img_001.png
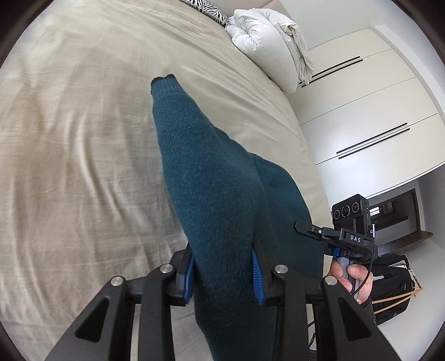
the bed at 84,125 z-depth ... 111 mm.
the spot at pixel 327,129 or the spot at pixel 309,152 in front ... The spot at pixel 309,152.
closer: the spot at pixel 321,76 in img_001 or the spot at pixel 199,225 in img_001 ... The spot at pixel 199,225 in img_001.
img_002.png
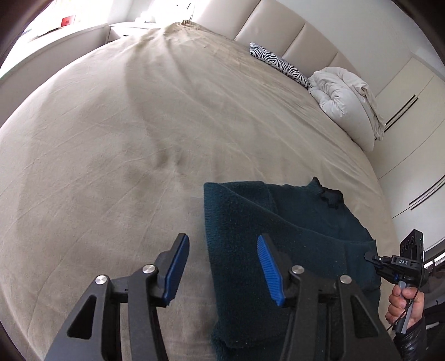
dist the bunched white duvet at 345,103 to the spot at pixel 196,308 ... 1223 mm.
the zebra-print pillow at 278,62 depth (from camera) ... 1011 mm.
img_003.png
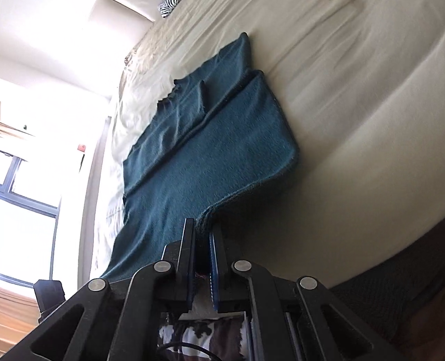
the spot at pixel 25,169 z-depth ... 1903 mm.
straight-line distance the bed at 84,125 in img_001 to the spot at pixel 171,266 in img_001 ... 148 mm.
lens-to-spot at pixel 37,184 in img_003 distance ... 1996 mm.
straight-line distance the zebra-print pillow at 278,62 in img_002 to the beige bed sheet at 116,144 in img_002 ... 1400 mm.
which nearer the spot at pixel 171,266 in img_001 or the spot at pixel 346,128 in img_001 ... The spot at pixel 171,266 in img_001.
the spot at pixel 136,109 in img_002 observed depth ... 193 mm.
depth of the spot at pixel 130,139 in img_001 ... 152 mm.
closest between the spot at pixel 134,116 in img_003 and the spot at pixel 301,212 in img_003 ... The spot at pixel 301,212 in img_003.
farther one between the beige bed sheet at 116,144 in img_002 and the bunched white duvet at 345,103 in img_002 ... The bunched white duvet.
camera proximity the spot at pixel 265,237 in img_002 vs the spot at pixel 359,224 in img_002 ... The spot at pixel 265,237 in img_002.
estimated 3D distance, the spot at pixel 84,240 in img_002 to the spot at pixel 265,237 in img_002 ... 139 mm.
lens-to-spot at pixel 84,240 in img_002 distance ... 100 mm.
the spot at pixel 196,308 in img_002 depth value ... 117 mm.
